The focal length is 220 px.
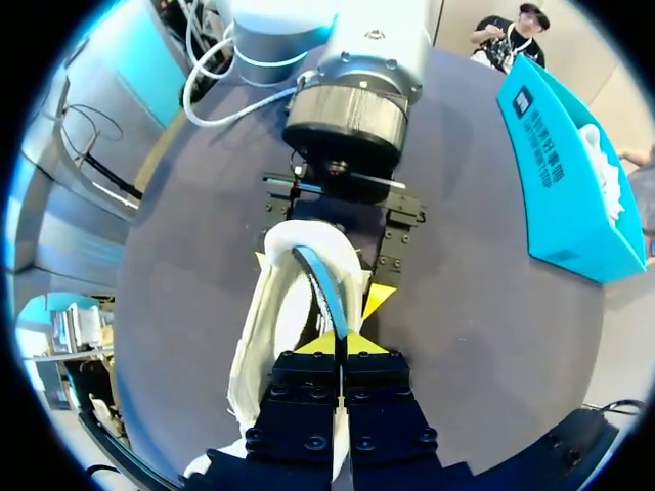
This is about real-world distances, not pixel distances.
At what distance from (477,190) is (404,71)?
18.4 centimetres

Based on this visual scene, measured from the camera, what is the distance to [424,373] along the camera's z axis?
0.620 ft

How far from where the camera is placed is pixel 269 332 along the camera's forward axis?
123 millimetres

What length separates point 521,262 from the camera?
210 mm

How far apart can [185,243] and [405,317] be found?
28.9 cm

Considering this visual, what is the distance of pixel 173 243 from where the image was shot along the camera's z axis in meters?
0.238

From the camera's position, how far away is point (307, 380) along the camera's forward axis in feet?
0.247

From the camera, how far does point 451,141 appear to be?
25.5 centimetres

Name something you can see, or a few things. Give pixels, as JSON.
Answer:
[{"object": "thin blue insole", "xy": [316, 281]}]

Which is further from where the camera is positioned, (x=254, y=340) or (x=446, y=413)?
(x=446, y=413)

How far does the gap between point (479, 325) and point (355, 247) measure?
168 mm

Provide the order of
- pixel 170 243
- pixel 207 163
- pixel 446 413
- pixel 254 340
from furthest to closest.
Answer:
pixel 207 163 → pixel 170 243 → pixel 446 413 → pixel 254 340

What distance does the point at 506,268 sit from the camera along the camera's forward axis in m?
0.209

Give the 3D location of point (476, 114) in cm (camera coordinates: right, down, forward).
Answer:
(24.1, -24.7, 27.2)

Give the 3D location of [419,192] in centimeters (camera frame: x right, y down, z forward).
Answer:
(9.0, -6.9, 23.6)

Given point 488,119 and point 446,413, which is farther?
point 488,119

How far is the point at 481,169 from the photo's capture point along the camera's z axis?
9.54 inches

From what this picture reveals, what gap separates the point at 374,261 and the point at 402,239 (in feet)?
0.204
